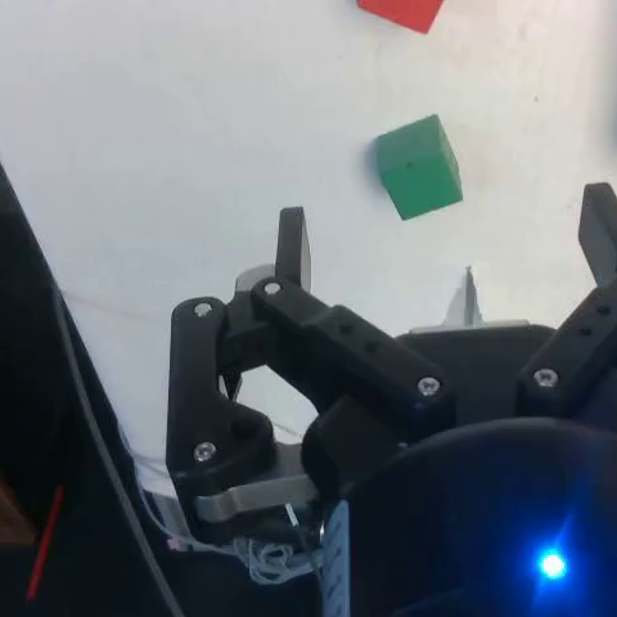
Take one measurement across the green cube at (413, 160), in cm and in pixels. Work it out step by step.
True size ≈ 6.9 cm
Opposite edges: (401, 126), (432, 210)
Size in the image = √((432 − 401)² + (210 − 126)²) = 90 px
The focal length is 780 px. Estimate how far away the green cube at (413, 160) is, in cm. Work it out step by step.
Distance = focal length × true size / size in the image = 780 × 6.9 / 90 = 59.8 cm
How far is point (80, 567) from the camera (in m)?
1.52
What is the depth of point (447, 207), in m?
0.65
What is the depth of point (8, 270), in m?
1.65
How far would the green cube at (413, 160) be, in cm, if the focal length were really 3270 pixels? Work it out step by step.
Distance = focal length × true size / size in the image = 3270 × 6.9 / 90 = 250.7 cm
